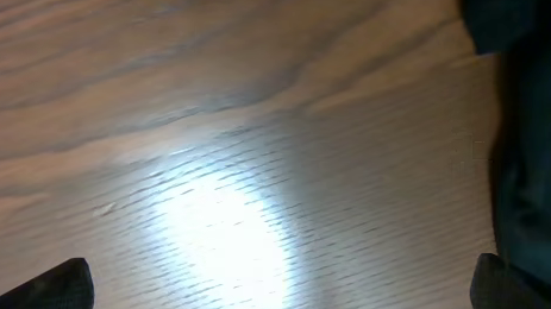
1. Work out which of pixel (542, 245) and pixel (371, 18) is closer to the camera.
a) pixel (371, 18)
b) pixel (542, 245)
a
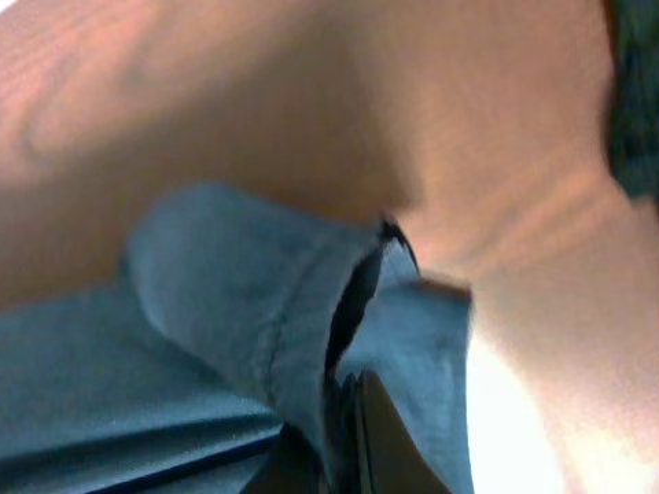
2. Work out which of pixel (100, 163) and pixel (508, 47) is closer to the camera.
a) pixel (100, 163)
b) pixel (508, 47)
b
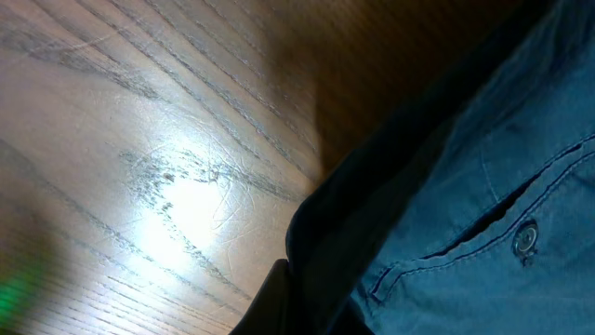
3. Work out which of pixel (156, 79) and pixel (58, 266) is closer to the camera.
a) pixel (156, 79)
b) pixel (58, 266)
a
